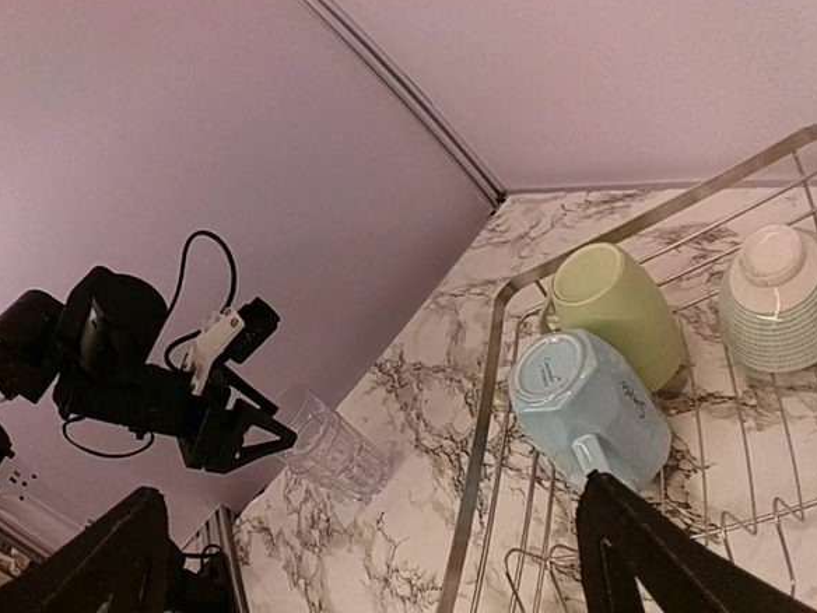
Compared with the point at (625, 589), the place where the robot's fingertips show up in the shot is higher.
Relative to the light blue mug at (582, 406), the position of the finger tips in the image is lower.
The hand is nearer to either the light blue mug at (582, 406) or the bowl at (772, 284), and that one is the light blue mug.
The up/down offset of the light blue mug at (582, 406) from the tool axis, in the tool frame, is 79 mm down.
